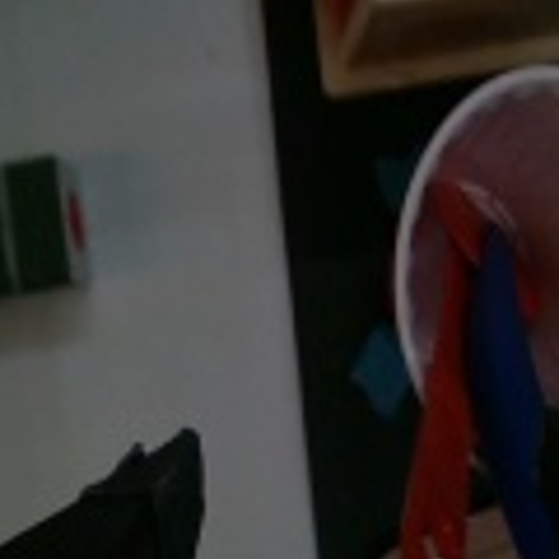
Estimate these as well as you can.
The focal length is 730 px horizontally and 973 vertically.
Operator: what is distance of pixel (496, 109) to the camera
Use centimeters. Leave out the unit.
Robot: 25.7
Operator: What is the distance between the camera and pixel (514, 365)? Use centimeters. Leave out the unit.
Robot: 23.8
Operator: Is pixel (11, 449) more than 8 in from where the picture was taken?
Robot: Yes
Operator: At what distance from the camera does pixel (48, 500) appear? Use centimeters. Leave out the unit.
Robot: 33.1
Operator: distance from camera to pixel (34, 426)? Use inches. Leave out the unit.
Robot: 13.0
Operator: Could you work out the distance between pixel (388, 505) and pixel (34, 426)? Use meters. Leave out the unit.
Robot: 0.164
